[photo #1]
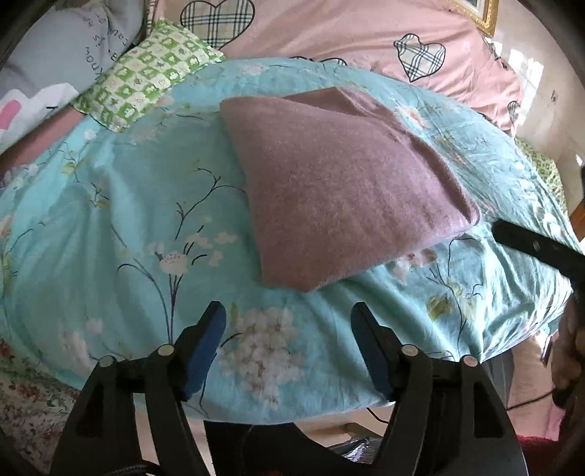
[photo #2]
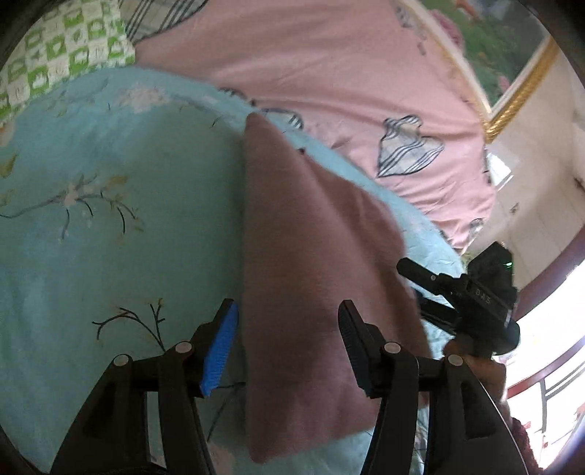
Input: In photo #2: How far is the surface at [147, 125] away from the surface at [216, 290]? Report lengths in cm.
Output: Around 20.2cm
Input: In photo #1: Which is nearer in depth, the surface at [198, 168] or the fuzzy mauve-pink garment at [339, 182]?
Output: The fuzzy mauve-pink garment at [339, 182]
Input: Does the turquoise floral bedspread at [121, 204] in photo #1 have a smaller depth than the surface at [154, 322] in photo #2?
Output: No
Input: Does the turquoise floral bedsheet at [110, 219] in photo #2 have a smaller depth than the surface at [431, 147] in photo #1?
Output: Yes
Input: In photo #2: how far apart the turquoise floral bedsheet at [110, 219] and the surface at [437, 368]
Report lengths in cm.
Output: Around 23.2cm
